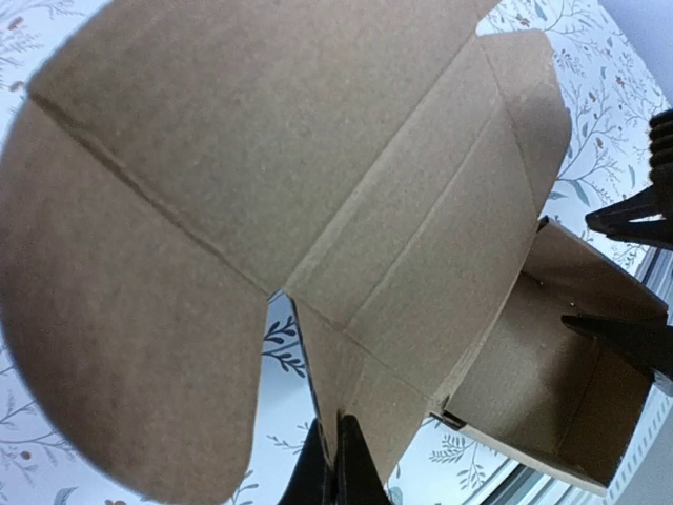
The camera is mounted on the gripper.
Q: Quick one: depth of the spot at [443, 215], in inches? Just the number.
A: 4.4
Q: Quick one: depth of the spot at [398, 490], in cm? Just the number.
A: 17.5
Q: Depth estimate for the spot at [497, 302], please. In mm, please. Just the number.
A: 140
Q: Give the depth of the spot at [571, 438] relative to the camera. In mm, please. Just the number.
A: 156
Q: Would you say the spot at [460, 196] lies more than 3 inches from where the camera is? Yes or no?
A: Yes.
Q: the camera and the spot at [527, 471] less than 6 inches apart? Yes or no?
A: No.
